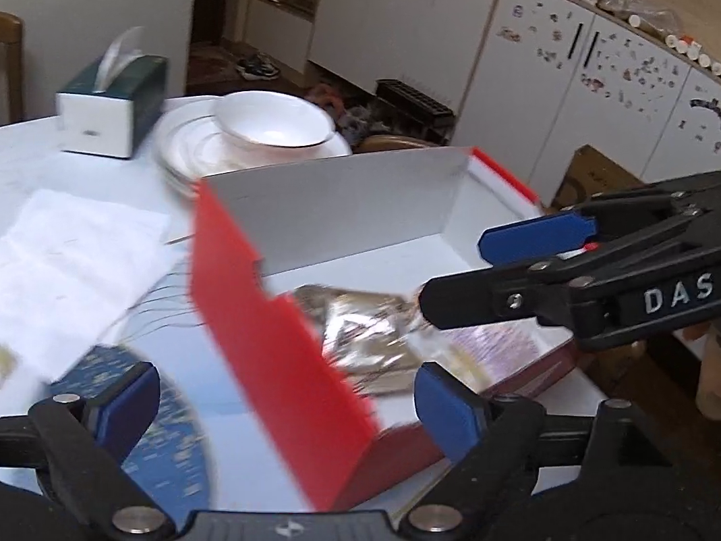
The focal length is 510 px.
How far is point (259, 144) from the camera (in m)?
0.43
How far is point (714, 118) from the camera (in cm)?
120.0
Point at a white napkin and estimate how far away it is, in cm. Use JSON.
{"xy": [55, 285], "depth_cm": 37.2}
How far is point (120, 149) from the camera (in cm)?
52.3
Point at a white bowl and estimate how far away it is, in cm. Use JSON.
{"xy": [276, 121], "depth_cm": 50.5}
